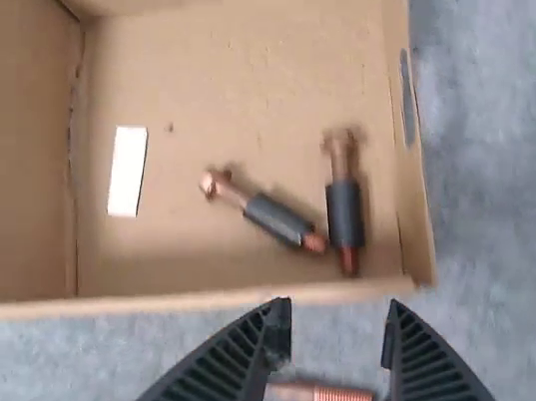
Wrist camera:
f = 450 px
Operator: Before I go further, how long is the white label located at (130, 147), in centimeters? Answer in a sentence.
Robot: Physically, the white label located at (130, 147) is about 5.1 cm in length.
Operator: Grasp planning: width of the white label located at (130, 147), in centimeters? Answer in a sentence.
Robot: The span of the white label located at (130, 147) from edge to edge is 1.7 cm.
